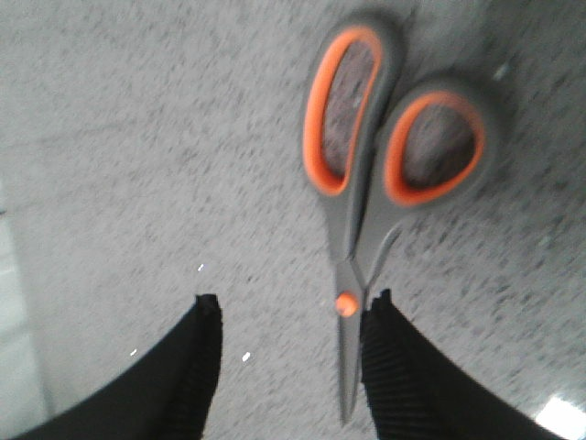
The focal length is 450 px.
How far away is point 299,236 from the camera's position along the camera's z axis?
228mm

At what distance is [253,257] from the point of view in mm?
256

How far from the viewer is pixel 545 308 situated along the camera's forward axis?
162 millimetres

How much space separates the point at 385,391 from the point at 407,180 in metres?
0.102

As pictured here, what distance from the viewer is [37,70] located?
343mm

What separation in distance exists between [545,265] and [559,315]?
1.9 cm

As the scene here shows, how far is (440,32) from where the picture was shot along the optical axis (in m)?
0.154

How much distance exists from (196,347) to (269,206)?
0.150 metres

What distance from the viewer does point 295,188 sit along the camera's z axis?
0.719ft

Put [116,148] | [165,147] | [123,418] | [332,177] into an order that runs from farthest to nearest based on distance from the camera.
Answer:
[116,148] > [165,147] > [332,177] > [123,418]

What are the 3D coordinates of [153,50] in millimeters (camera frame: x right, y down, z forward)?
(-78, -83, 251)

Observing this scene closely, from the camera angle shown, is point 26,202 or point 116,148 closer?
point 116,148

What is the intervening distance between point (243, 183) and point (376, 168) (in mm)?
89

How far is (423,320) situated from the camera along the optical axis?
19.7cm

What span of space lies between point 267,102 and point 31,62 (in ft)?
0.778

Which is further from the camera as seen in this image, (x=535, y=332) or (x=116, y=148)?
(x=116, y=148)

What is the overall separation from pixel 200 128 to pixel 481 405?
0.679 feet

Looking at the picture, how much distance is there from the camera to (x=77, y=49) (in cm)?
29.9

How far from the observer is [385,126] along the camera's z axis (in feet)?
0.549

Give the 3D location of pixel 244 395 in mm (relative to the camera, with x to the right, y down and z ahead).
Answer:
(-33, 131, 307)

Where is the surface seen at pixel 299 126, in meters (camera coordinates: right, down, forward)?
(0.003, -0.034, 0.206)

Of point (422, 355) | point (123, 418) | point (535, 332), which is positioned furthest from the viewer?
point (535, 332)

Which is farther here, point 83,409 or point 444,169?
point 444,169
